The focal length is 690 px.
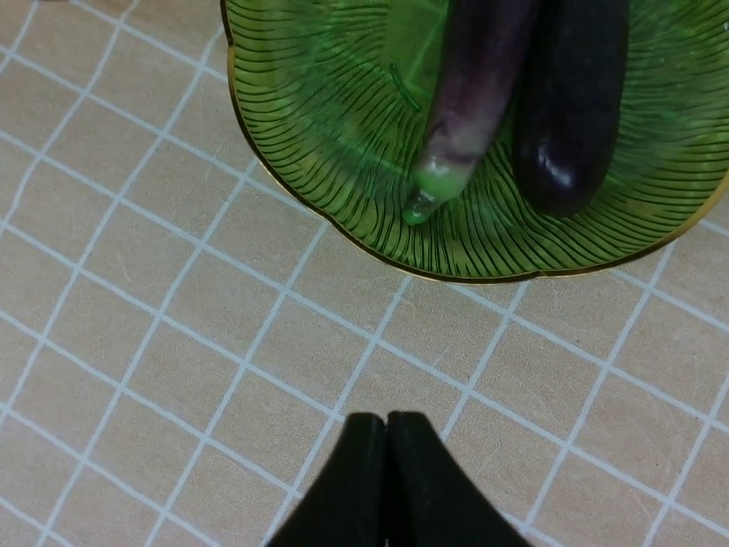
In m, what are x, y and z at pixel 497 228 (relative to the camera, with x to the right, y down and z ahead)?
(0.063, -0.021, 0.328)

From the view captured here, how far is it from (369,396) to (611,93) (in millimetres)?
173

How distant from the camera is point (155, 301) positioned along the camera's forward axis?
1.129 feet

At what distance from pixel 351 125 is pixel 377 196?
40 millimetres

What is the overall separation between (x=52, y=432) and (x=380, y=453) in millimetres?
296

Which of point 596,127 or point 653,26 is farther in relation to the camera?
point 653,26

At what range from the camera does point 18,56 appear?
0.368 meters

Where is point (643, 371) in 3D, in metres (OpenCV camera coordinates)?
(0.128, 0.045, 0.317)

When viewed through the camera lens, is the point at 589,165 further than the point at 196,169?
No

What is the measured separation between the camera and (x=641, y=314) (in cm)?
32.0

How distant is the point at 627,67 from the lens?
33.5 centimetres

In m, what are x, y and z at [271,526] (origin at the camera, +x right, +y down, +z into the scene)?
(-0.044, 0.120, 0.326)

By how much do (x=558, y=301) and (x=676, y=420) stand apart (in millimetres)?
74

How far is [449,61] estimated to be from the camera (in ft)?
1.026

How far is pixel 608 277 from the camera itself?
32.2 centimetres

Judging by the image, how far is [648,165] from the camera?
32.2 cm

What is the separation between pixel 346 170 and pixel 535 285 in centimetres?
10.7

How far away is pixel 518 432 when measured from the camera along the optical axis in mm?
319

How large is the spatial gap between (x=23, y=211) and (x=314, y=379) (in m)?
0.175

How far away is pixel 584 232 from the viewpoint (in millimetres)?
313
